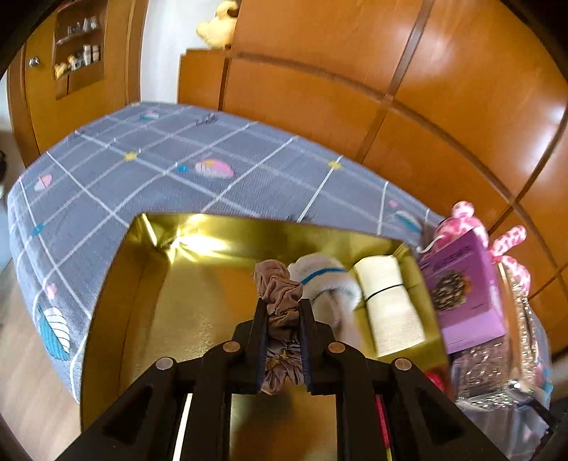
### what is distance of the purple carton at <465, 291> to the camera
[a] 38 mm [b] 77 mm [c] 155 mm [d] 310 mm
c

### Depth reading at the grey plush at <330, 284>?
[a] 356 mm [b] 75 mm [c] 164 mm [d] 35 mm
c

### How far away from the viewer does the rolled cream towel at <391, 305> sit?
[a] 317 mm [b] 111 mm [c] 188 mm
c

### I need to know which is nearer the camera, the gold box at <117, 319> or the spot at <188, 189>.
[a] the gold box at <117, 319> [b] the spot at <188, 189>
a

